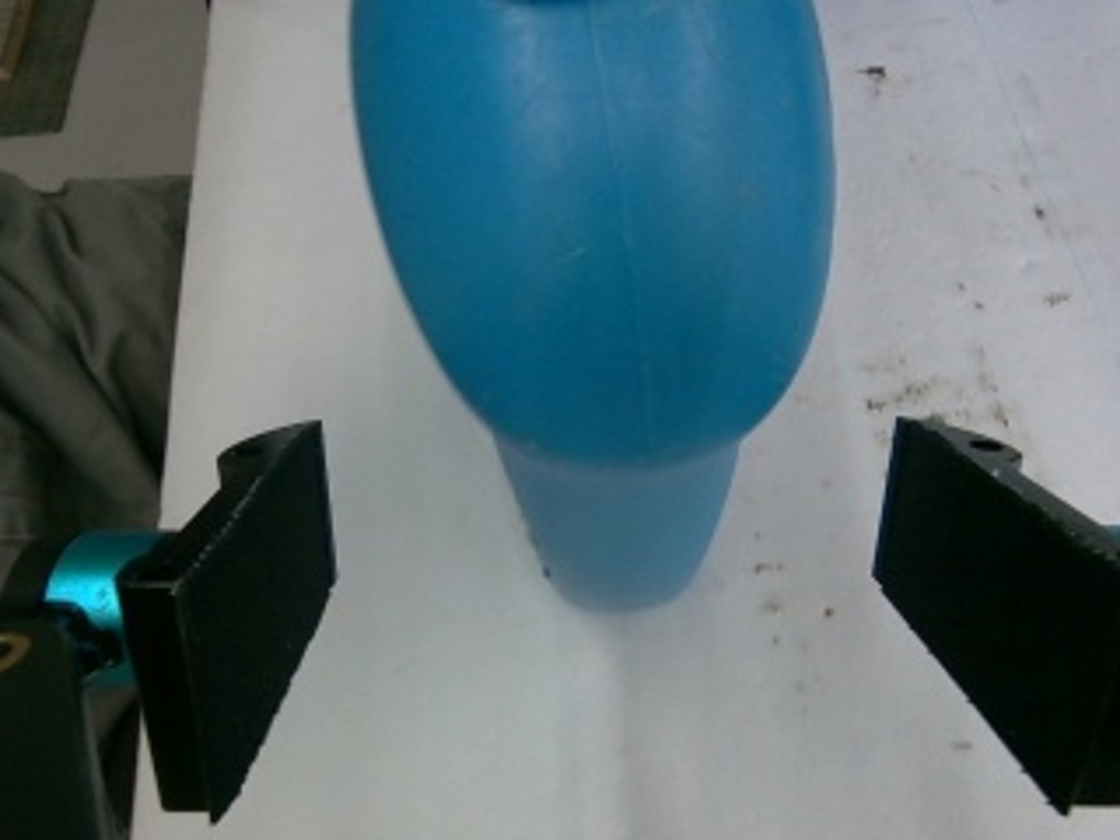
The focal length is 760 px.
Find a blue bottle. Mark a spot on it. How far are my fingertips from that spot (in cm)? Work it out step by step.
Where the fingertips would meet: pixel (583, 478), depth ≈ 11.2 cm
Blue bottle: pixel (593, 131), depth ≈ 7.0 cm
Forward = object depth - fingertip depth = 7.0 - 11.2 = -4.2 cm
Right of the fingertips ≈ -0.2 cm
Down from the fingertips ≈ -3.5 cm
Straight-line distance = √(forward² + right² + down²) = √((-4.2)² + (-0.2)² + (-3.5)²) = 5.5 cm
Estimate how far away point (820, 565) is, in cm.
21.5
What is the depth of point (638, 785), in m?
0.201
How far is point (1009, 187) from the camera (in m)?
0.251
